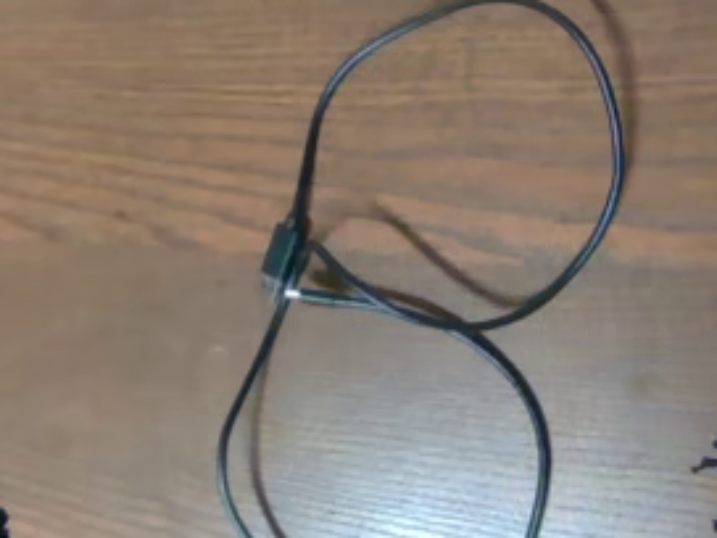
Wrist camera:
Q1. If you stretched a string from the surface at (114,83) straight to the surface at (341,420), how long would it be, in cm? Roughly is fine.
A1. around 24 centimeters

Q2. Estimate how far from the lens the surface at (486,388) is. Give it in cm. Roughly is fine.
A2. around 41 centimeters

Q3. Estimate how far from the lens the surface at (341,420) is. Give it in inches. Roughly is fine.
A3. around 17 inches

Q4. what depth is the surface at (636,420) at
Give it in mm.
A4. around 390 millimeters

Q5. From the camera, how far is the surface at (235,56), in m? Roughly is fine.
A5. around 0.47 meters

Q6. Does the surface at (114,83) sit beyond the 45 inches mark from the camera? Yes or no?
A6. no

